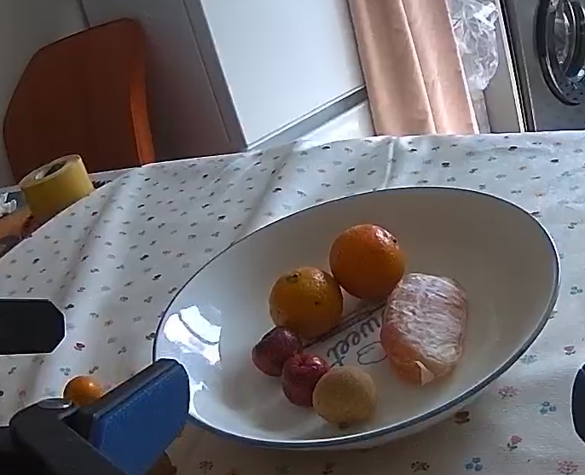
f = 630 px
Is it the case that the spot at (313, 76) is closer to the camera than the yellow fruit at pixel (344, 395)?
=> No.
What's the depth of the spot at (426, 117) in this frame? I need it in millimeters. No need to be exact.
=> 1355
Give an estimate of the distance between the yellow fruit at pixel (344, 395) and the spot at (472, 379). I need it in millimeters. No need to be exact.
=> 56
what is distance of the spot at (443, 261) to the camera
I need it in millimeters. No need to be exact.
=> 352
